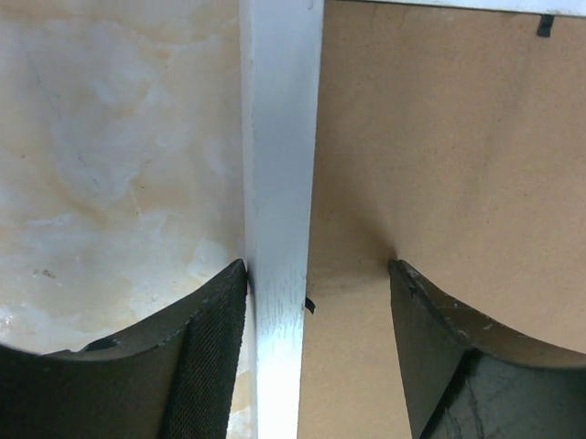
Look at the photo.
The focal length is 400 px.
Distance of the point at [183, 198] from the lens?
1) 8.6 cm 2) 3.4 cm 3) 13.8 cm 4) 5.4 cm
3
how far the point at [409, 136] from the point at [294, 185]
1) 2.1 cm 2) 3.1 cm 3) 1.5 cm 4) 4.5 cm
4
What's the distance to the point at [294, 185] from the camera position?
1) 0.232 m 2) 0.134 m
2
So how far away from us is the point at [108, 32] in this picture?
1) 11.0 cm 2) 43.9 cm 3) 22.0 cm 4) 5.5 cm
1
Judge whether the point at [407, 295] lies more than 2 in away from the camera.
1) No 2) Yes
2
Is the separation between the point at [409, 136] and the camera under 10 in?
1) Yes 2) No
1
